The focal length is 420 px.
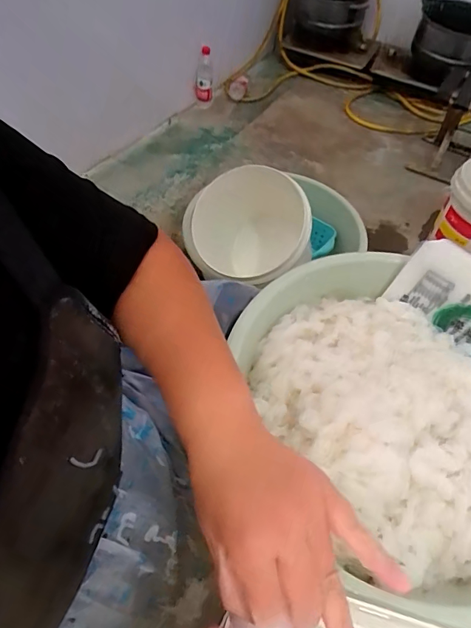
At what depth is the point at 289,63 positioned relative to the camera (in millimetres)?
1989

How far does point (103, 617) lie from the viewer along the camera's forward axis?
1.184 ft

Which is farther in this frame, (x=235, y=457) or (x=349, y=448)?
(x=349, y=448)

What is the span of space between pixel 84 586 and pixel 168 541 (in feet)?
0.463

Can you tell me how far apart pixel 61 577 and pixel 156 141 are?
64.70 inches

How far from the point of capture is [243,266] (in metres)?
1.161

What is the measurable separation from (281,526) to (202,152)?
5.053ft

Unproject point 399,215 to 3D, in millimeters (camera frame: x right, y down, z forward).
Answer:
(564, -339, 1453)

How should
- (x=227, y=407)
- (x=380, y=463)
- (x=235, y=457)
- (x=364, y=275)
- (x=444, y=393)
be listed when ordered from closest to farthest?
(x=235, y=457)
(x=227, y=407)
(x=380, y=463)
(x=444, y=393)
(x=364, y=275)

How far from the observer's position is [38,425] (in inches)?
9.34

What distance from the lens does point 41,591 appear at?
0.830 feet

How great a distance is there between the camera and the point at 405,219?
144.3 cm

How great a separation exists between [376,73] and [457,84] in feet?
1.269

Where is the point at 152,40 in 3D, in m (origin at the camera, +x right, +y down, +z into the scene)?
(-0.304, -1.002, 1.554)

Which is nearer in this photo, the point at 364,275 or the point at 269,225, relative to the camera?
the point at 364,275

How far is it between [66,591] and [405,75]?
2.121m

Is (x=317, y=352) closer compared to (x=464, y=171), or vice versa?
(x=317, y=352)

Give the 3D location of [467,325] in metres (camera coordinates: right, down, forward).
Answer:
(0.355, 0.017, 0.646)

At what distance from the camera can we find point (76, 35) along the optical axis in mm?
1407

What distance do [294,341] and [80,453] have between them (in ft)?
1.304

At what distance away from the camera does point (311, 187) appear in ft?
3.989

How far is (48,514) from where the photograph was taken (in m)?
0.245

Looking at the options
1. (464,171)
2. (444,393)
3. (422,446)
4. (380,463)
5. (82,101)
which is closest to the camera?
(380,463)
